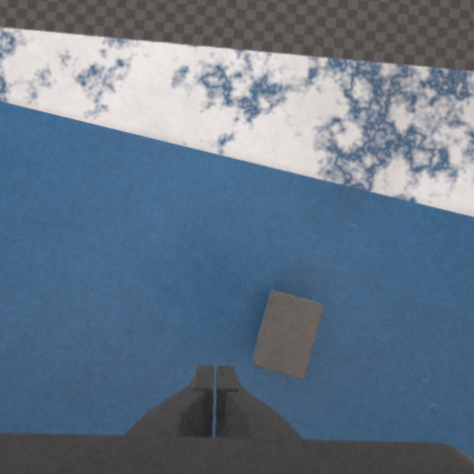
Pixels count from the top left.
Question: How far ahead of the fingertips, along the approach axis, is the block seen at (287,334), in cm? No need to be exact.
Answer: 6cm

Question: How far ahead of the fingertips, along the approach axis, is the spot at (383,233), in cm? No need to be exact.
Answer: 8cm

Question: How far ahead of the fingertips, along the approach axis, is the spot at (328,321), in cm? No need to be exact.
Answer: 8cm

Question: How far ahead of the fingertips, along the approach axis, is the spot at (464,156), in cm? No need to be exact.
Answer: 8cm

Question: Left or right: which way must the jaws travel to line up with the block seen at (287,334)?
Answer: right

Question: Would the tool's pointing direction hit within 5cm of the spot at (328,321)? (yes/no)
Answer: no

